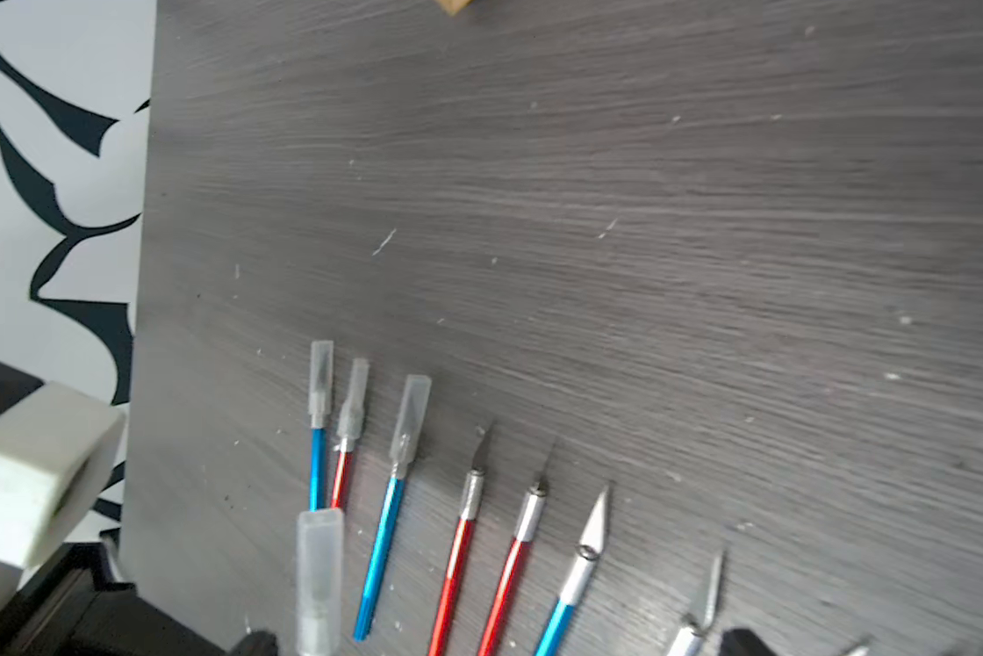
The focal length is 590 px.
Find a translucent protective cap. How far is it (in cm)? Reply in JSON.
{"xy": [418, 388], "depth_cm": 28.9}
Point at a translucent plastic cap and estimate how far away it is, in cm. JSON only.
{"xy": [312, 630], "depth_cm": 16.6}
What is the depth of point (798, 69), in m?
0.176
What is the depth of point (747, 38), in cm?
18.6
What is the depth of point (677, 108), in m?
0.203
